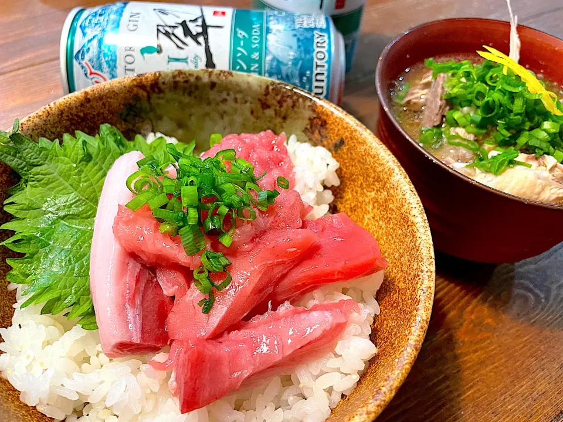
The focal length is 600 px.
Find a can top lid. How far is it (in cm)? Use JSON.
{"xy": [64, 47], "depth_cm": 35.6}
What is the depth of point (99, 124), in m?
0.331
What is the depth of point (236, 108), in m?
0.348
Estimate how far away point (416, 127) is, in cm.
36.8
